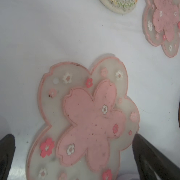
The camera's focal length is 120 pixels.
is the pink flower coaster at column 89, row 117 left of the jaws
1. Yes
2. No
2

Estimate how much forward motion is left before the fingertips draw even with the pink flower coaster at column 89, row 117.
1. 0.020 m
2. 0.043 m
2

